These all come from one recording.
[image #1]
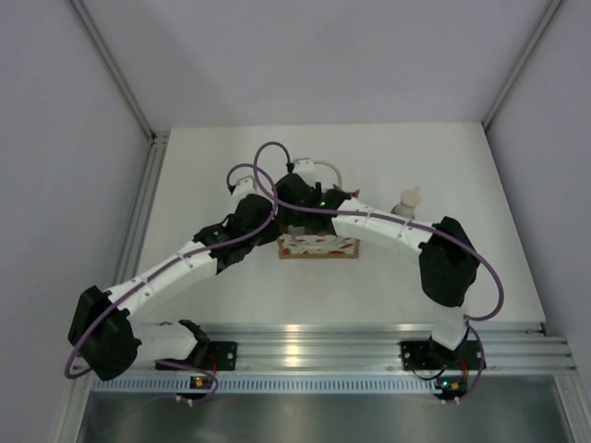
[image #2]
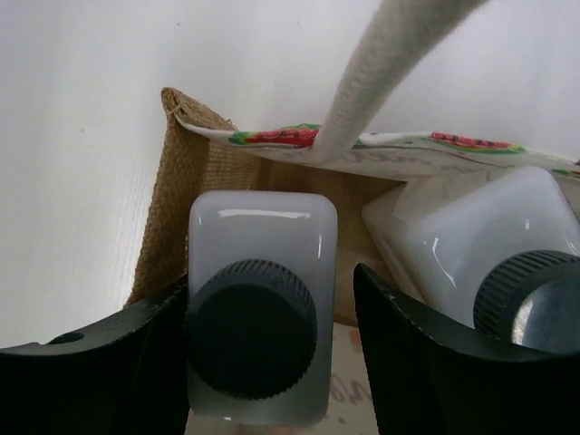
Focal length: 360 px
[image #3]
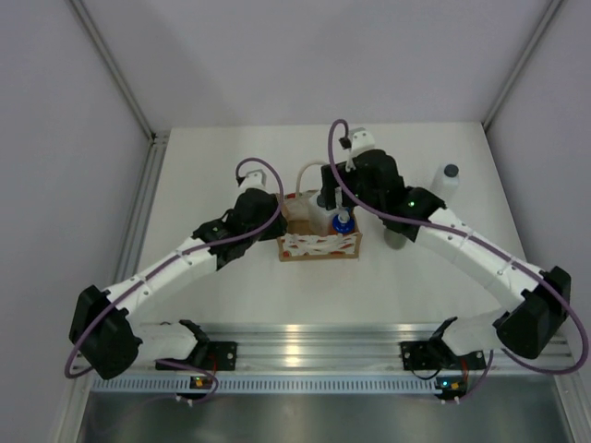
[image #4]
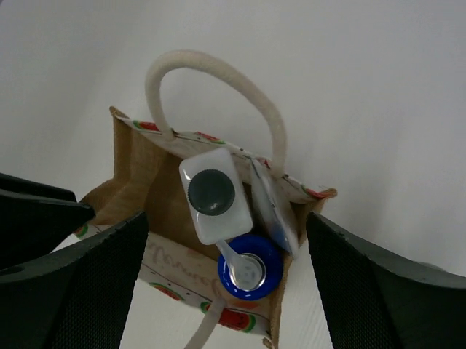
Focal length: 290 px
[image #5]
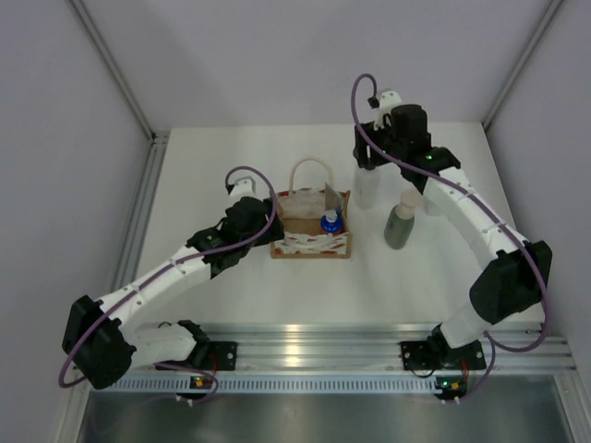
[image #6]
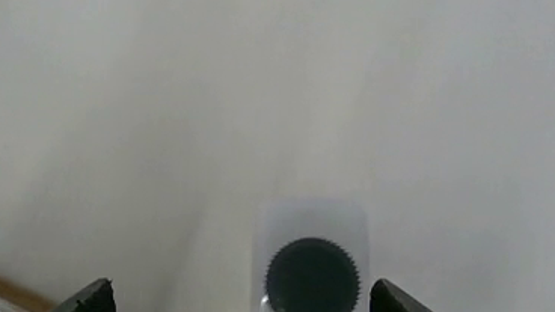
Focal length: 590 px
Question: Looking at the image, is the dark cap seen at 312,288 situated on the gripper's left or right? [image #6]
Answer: I'm going with right.

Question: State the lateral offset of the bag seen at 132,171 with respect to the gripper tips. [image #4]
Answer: Around 4.5 inches left.

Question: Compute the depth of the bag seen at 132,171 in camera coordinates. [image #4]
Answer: 13.2 inches from the camera.

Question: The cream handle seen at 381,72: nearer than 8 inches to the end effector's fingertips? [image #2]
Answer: yes

